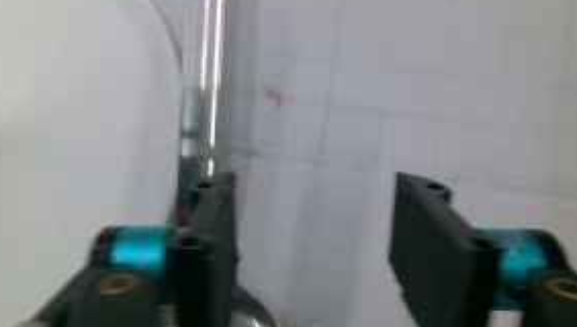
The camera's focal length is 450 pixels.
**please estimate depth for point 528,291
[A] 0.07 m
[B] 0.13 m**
A

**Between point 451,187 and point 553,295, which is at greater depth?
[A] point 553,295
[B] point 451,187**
B

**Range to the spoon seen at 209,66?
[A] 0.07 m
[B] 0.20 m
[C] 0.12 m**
B

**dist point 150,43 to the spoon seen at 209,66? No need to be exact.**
0.03 m

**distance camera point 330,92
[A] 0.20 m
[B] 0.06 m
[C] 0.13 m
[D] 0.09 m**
A

